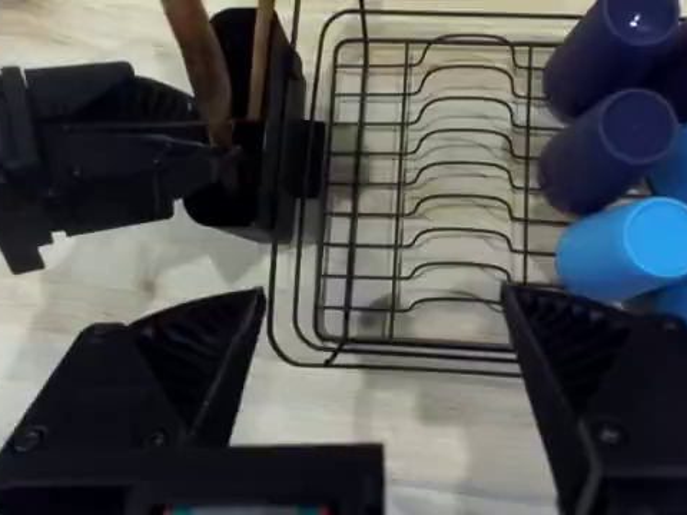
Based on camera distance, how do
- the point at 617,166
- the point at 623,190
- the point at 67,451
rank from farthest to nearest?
the point at 623,190
the point at 617,166
the point at 67,451

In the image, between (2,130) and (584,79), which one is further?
(584,79)

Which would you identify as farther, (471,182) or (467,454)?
(471,182)

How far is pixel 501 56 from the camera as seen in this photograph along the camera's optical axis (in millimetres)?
471

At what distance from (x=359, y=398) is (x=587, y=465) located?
35.0 cm

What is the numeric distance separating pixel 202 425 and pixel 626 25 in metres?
0.356

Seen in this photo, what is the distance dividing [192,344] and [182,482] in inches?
2.30

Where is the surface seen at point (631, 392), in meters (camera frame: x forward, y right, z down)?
(0.116, 0.066, 0.031)

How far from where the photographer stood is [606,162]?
1.090 feet

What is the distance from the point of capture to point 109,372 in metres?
0.132

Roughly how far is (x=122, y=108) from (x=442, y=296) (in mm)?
283

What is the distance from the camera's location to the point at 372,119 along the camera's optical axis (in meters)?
0.478

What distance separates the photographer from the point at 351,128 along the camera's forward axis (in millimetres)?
481

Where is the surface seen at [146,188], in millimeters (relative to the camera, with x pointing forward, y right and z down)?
(264, -97, -34)

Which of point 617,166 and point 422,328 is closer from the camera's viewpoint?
point 617,166

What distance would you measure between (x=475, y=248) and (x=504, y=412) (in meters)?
0.140

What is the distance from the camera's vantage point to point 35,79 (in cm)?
27.5

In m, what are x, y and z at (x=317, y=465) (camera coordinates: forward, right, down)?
(0.098, -0.005, 0.039)

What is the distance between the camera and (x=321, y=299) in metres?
0.460

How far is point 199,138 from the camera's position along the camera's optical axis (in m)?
0.303

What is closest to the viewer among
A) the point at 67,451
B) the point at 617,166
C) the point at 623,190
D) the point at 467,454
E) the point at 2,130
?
the point at 67,451

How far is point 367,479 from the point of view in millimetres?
94
